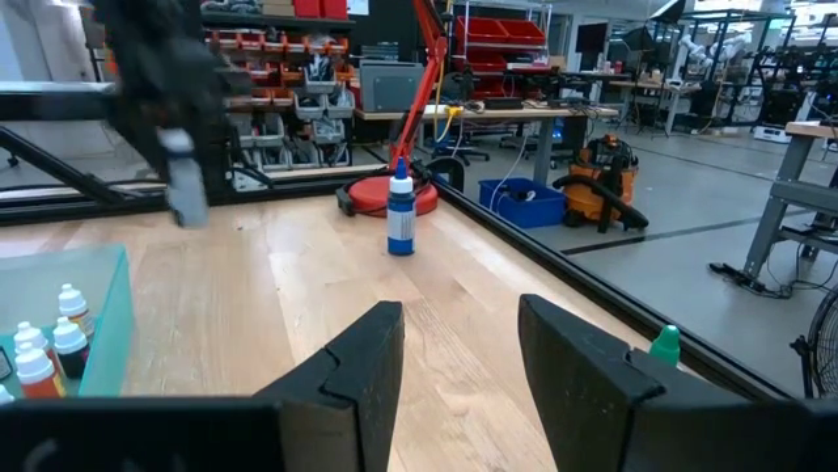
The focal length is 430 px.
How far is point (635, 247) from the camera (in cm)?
273.9
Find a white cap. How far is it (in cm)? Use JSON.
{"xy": [71, 300], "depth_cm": 33.9}
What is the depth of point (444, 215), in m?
0.664
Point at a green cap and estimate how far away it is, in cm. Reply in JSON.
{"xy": [664, 340], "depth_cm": 19.5}
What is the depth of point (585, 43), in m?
3.595
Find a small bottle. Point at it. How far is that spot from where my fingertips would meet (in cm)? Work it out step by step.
Where the fingertips would meet: at (462, 309), depth ≈ 10.9 cm
Small bottle: at (71, 345), depth ≈ 30.5 cm
Ahead = object depth − fingertip depth = 30.5 − 10.9 = 19.6 cm
Right of the fingertips ≈ -26.5 cm
Down from the fingertips ≈ 6.0 cm
Straight-line distance = √(ahead² + right² + down²) = √(19.6² + (-26.5)² + 6.0²) = 33.5 cm
